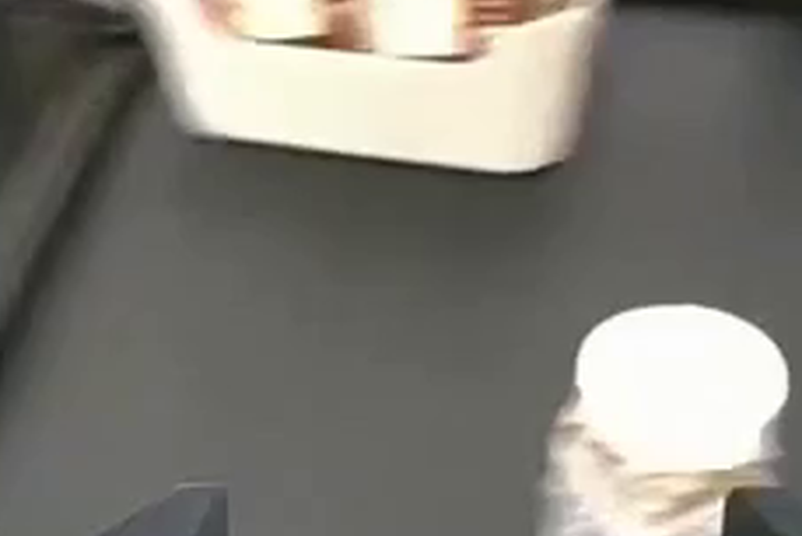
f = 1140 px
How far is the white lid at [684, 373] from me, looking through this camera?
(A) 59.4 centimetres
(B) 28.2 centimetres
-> (B) 28.2 centimetres
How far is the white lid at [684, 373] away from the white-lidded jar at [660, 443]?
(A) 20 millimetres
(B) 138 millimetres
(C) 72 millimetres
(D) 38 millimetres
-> (A) 20 millimetres
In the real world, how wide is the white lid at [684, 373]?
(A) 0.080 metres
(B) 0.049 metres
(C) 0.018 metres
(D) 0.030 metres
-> (B) 0.049 metres
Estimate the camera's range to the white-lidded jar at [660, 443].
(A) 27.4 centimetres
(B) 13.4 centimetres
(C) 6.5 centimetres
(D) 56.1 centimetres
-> (A) 27.4 centimetres
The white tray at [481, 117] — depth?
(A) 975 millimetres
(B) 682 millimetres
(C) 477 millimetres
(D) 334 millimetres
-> (C) 477 millimetres
